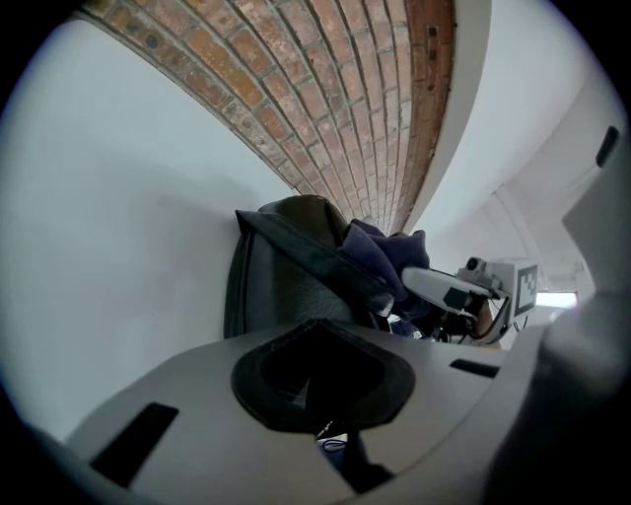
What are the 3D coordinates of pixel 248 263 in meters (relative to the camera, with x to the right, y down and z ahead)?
(-0.071, 0.016, 0.155)

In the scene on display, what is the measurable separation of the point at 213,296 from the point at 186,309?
0.032m

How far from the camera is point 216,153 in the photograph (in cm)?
22.4

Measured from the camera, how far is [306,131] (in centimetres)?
37.6

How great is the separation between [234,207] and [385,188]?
84.1 centimetres

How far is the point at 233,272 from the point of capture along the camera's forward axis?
0.159 meters

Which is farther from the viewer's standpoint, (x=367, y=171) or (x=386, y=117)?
(x=367, y=171)

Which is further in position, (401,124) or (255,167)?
(401,124)

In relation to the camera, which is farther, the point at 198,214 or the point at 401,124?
the point at 401,124

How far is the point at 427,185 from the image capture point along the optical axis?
0.745m

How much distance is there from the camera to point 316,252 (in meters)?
0.144

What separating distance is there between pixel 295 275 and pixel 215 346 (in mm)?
91

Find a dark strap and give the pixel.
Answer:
(355, 472)

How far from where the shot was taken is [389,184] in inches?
30.07

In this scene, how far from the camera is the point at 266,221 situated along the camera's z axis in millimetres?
166

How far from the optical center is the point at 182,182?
0.475 ft

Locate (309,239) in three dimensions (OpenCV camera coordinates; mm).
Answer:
(-5, -10, 149)

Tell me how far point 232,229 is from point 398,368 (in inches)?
9.17

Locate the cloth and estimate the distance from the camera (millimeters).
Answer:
(386, 253), 146 millimeters
